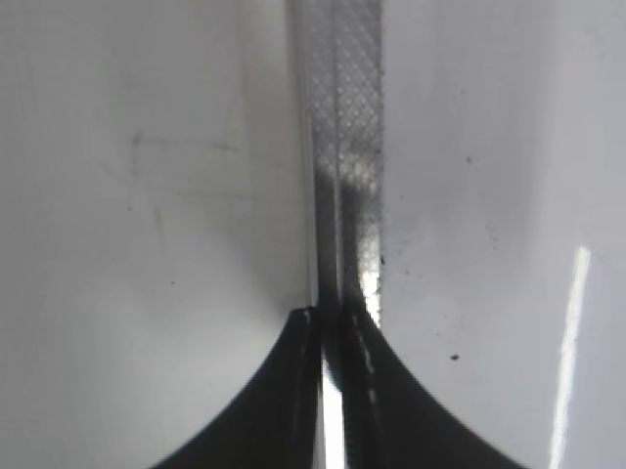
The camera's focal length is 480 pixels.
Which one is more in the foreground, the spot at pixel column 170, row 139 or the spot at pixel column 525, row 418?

the spot at pixel column 170, row 139

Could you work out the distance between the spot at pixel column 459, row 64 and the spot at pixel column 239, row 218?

6.3cm

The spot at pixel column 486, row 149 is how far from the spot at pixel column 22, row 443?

14.1cm

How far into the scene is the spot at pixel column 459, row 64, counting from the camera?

11.3cm

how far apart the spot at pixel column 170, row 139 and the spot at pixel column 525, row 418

12.9cm

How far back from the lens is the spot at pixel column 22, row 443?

12.6cm

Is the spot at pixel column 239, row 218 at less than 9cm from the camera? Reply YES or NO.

NO

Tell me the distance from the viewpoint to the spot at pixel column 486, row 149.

12.0cm

